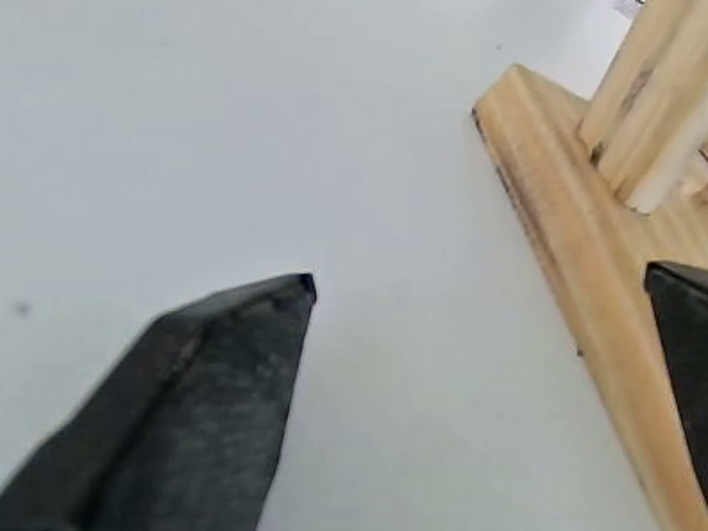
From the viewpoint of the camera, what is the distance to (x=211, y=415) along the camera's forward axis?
2.75 inches

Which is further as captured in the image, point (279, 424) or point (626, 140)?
point (626, 140)

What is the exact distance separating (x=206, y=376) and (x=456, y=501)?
70mm

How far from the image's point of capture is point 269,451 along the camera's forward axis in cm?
8.4

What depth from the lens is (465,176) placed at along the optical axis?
21.3 centimetres

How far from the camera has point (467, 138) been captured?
23.4cm

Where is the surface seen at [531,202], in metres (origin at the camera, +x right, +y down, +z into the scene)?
(0.068, -0.024, 0.199)

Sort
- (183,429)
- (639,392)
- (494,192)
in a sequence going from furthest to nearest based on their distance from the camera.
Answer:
1. (494,192)
2. (639,392)
3. (183,429)

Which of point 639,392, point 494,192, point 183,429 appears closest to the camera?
point 183,429

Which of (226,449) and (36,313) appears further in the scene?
(36,313)

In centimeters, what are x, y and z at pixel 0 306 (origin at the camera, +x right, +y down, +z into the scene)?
(-5.7, 0.7, 10.1)

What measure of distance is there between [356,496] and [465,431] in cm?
3.3

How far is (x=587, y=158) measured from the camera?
0.203m

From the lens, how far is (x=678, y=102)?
172 millimetres

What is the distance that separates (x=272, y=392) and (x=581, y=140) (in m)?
0.176

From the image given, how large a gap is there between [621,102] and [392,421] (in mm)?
152

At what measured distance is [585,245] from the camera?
173mm

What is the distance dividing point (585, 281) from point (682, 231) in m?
0.087

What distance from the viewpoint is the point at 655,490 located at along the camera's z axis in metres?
0.137

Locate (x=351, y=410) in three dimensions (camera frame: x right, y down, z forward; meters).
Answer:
(0.000, 0.030, 0.114)

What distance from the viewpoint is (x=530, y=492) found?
123mm

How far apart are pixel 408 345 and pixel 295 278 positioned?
4.8cm

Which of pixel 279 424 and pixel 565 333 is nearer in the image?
pixel 279 424
